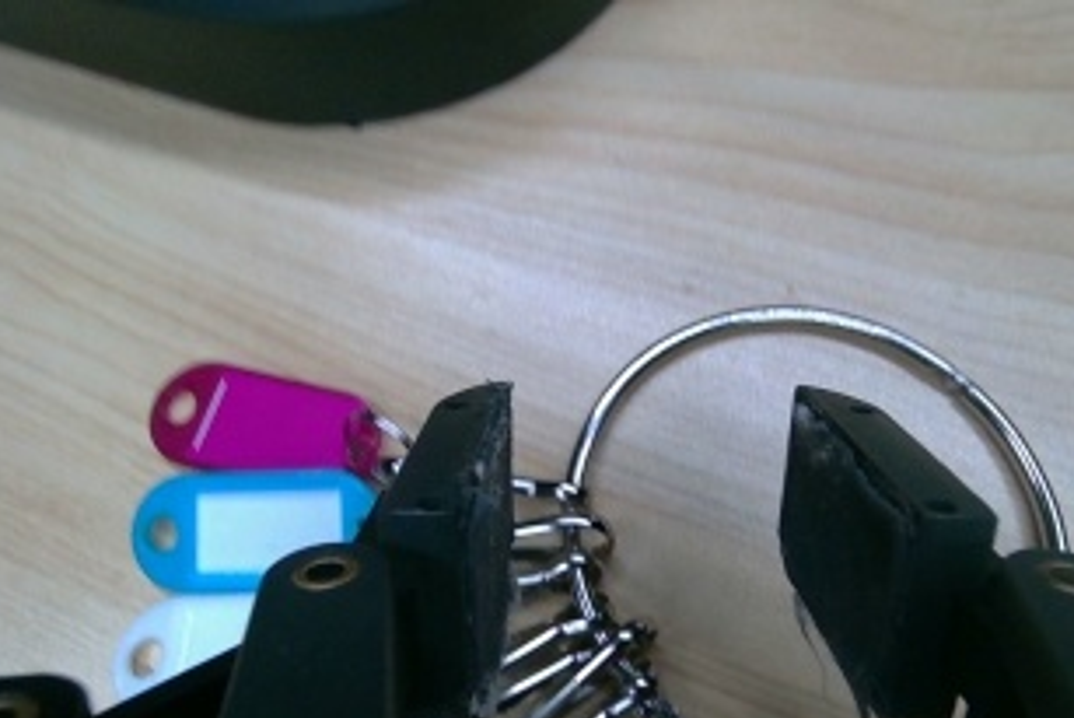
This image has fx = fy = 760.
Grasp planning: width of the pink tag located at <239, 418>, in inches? 0.7in
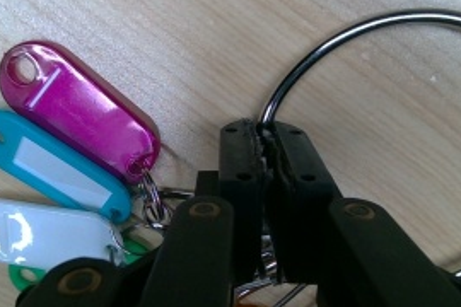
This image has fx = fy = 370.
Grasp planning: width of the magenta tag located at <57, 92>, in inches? 0.8in
